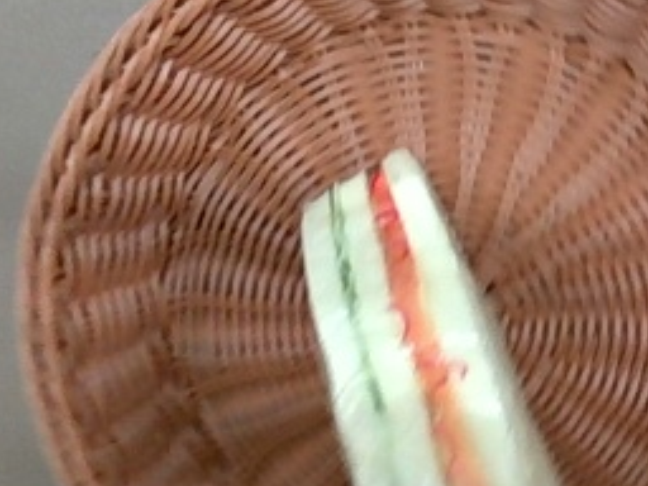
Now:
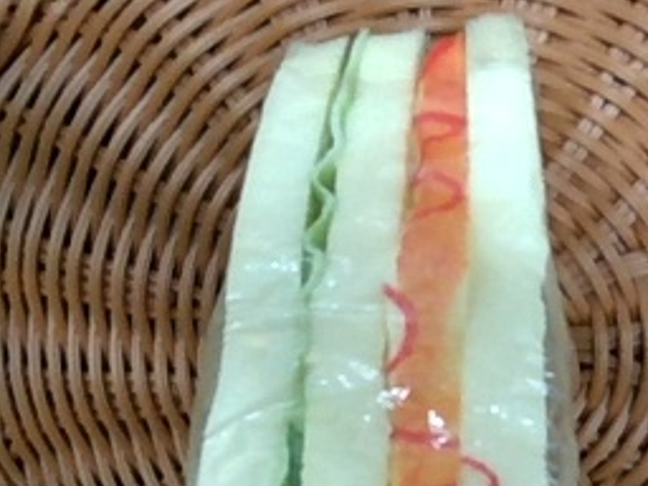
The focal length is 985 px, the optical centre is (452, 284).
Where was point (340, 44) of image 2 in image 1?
[327, 194]
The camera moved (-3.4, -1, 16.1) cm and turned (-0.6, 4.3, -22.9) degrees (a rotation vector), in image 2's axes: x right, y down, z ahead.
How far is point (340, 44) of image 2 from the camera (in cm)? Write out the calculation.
Same point in image 1: (327, 194)
Lens distortion: small
With the camera's turn undone = (327, 194) rotated by (0.6, -4.3, 22.9) degrees = (301, 126)
Disparity in y = 126 - 44 = 82 px
Pixels from centre = 126 - 284 = -158 px
Depth = (focal length * move down - pixels from centre * move ahead) / disparity = (985 * (-1) - (-158) * 16.1) / 82 = (-985 - (-2543.8)) / 82 = 1558.8 / 82 = 19.0 cm
